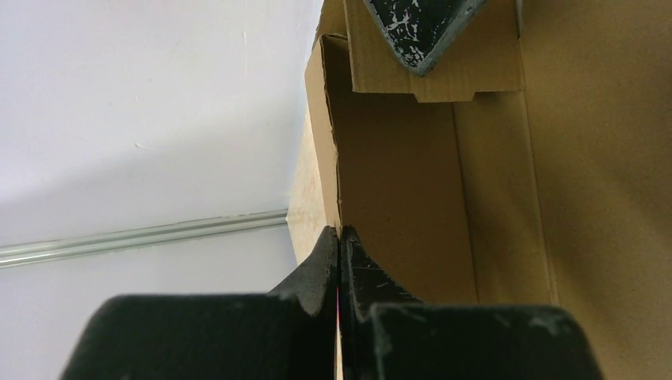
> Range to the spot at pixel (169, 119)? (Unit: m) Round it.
0.49m
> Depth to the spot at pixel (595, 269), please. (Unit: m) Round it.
0.14m
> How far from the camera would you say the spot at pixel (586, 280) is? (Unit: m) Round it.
0.14m
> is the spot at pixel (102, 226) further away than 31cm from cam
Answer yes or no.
yes
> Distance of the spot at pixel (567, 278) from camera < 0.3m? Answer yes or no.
yes
